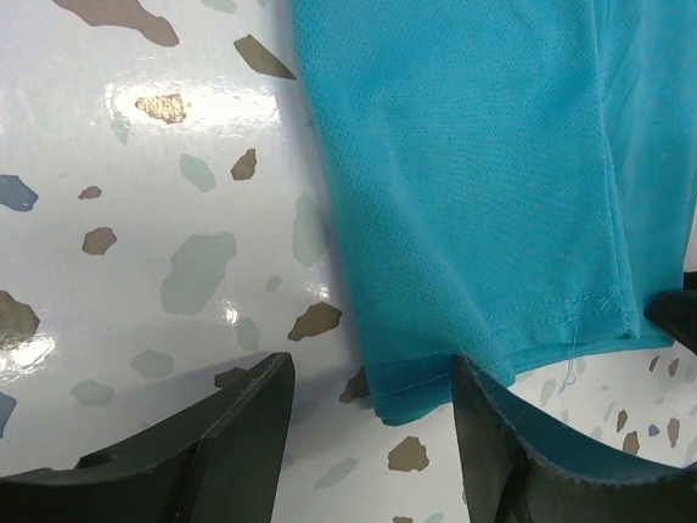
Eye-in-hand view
[INFO] the plain teal cloth t-shirt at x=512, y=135 distance (gripper tips) (cm): 9.8
